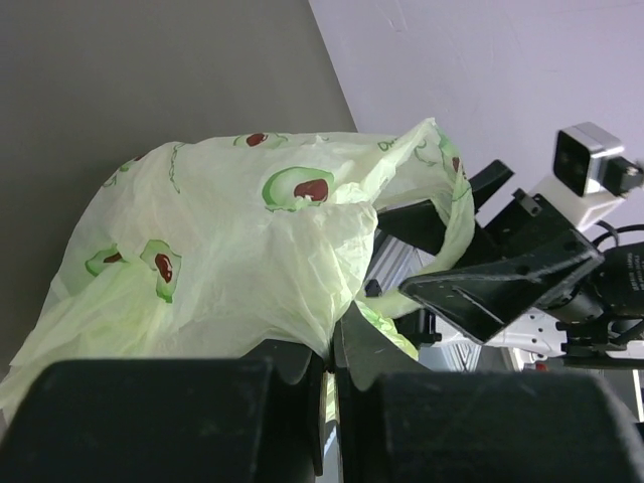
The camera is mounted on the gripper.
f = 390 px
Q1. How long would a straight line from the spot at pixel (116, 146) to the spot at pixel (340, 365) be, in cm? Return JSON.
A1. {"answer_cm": 40.4}

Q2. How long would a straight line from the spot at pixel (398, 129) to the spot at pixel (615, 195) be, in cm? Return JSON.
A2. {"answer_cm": 58.3}

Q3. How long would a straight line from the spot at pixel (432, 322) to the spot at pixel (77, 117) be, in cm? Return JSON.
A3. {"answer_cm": 53.1}

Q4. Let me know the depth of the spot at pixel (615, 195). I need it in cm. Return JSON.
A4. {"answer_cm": 27.7}

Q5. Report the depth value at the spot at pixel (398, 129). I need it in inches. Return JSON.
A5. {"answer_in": 32.3}

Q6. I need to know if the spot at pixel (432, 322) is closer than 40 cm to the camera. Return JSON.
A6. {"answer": false}

